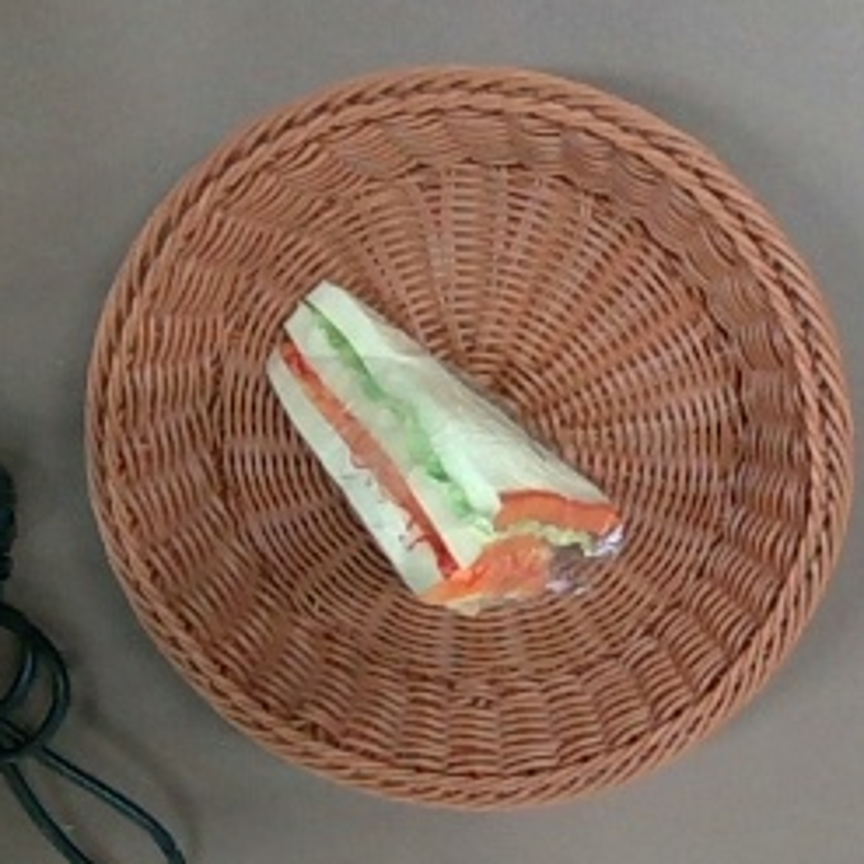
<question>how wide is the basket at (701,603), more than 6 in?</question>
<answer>yes</answer>
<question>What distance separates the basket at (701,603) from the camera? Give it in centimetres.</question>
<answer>55.5</answer>
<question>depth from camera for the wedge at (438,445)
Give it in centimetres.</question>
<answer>46.4</answer>
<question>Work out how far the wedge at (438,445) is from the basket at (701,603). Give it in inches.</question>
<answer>5.9</answer>
